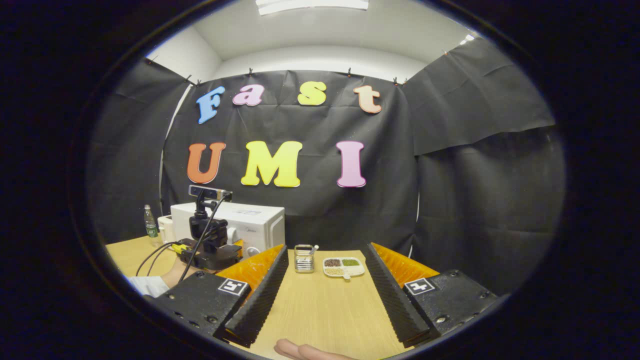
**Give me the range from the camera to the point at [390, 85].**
About 937mm.

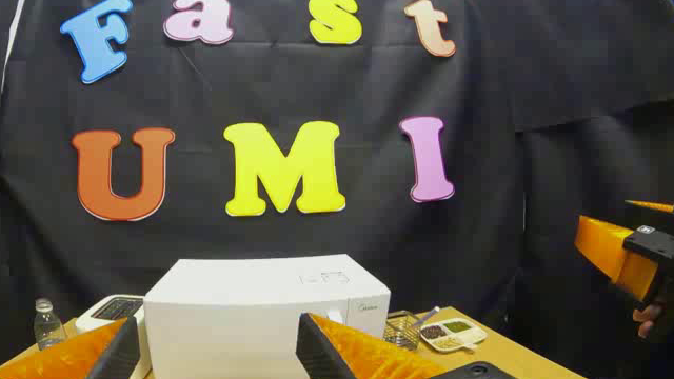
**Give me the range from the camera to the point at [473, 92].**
About 1076mm.

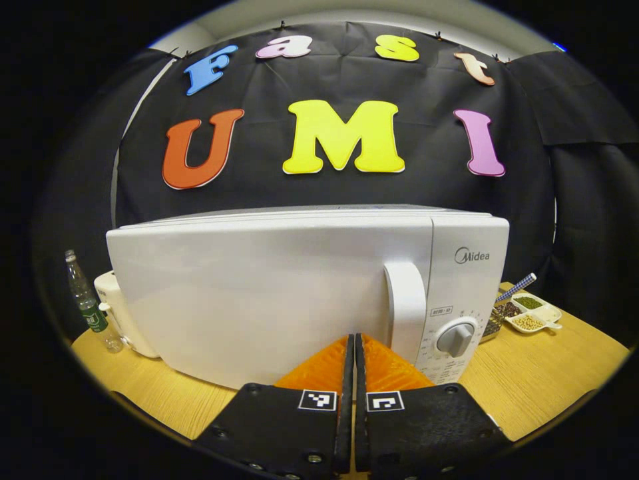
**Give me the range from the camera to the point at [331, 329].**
About 135mm.

